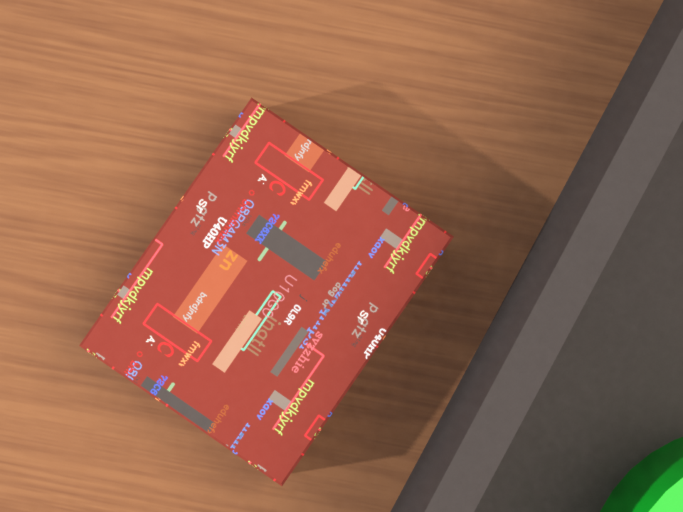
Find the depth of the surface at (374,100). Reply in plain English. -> The photo places the surface at (374,100) at a depth of 44.1 cm.
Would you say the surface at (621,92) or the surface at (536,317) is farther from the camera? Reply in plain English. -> Between the surface at (621,92) and the surface at (536,317), the greater distance from the camera belongs to the surface at (621,92).
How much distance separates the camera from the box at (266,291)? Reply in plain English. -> From the viewpoint of this photo, the box at (266,291) is 41.1 cm away.
